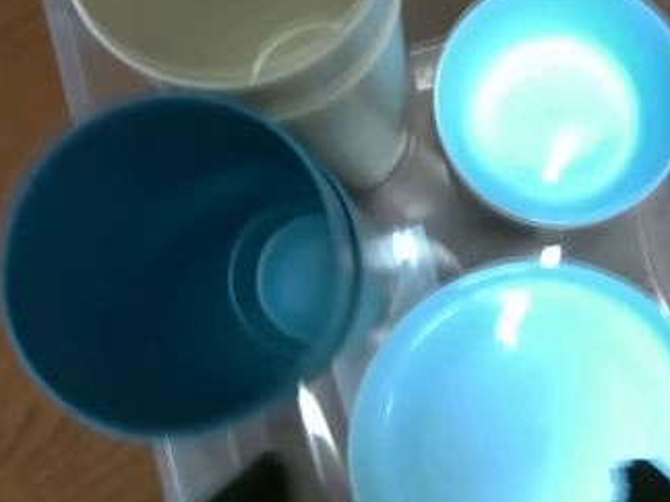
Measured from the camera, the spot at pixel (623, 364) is 33 centimeters away.
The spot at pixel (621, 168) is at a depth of 31 centimeters.
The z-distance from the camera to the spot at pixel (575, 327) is 33 centimeters.
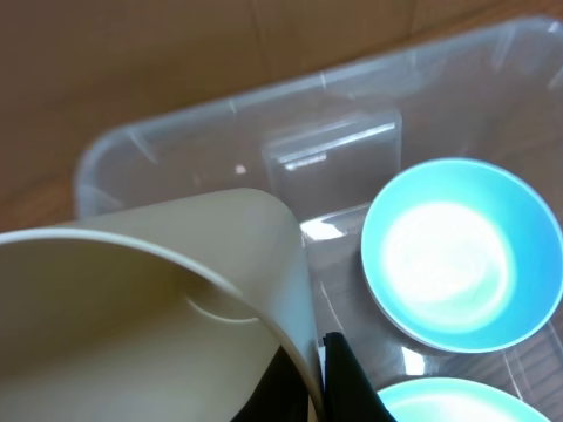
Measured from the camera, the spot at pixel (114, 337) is 15 centimeters away.
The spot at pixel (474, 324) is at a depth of 23 centimeters.
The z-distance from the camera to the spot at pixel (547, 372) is 25 centimeters.
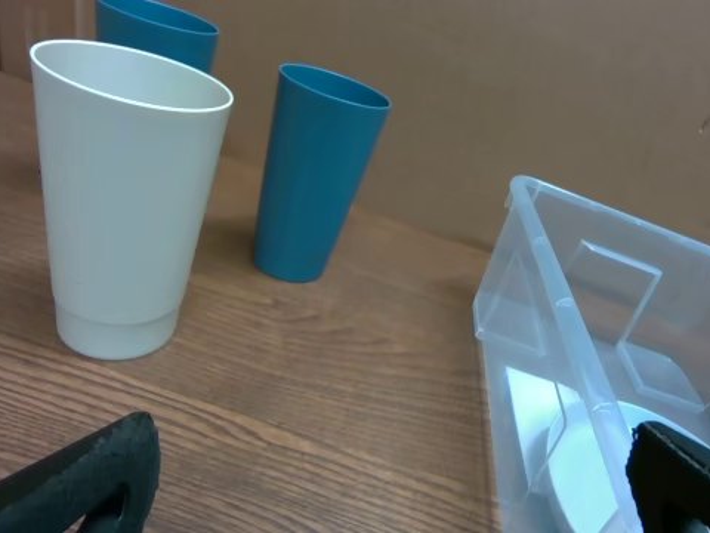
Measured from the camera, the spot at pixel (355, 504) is 27 centimeters away.
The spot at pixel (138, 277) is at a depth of 27 centimeters.
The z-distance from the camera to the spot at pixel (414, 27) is 51 centimeters.
